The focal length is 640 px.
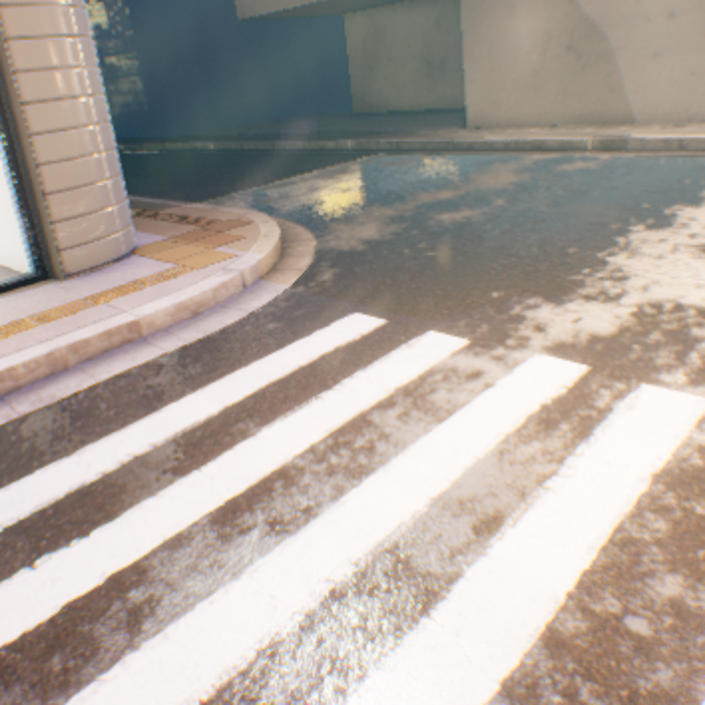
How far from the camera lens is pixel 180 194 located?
11.3 m

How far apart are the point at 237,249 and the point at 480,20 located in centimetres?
929

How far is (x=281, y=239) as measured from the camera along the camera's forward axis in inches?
290

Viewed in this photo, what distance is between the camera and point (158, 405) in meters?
4.04

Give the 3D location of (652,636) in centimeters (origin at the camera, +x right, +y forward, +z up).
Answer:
(97, 229, -90)

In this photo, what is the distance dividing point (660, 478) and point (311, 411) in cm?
179

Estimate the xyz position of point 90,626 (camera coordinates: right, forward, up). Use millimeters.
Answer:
(-995, 2516, -1010)

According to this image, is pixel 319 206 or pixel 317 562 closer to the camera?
pixel 317 562

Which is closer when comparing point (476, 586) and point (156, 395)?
point (476, 586)

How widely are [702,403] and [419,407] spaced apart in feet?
4.76

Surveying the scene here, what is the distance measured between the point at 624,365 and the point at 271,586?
247 centimetres

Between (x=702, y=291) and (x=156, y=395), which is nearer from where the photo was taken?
(x=156, y=395)

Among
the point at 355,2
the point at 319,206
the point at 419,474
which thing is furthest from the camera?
the point at 355,2

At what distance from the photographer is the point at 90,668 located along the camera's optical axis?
2353mm

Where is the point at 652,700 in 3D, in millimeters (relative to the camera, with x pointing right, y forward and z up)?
(874, 2098, -999)

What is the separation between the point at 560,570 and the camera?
257 cm

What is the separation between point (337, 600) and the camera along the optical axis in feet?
8.29

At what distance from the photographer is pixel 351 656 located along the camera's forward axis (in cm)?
231

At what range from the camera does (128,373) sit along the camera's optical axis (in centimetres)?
451

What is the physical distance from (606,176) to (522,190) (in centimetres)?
124

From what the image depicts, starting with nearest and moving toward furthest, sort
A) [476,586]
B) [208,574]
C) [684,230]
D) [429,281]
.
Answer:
[476,586] → [208,574] → [429,281] → [684,230]

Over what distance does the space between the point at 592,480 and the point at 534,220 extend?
4638 mm

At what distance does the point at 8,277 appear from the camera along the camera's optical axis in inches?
253
